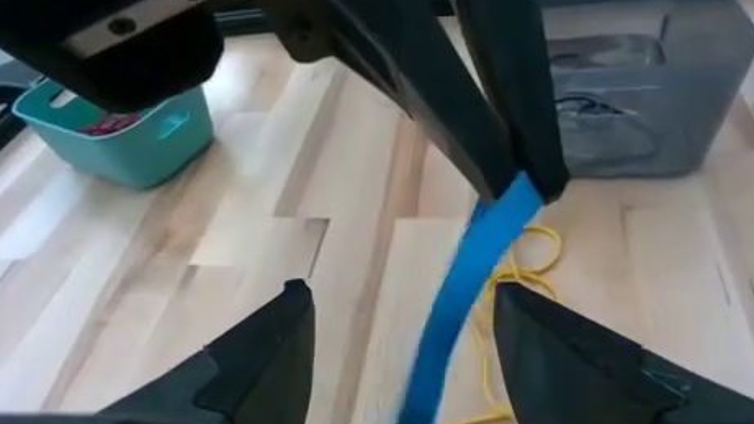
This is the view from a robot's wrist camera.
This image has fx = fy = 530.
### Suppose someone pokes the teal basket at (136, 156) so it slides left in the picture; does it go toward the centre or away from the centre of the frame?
away from the centre

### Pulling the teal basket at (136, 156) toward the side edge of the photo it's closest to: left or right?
left

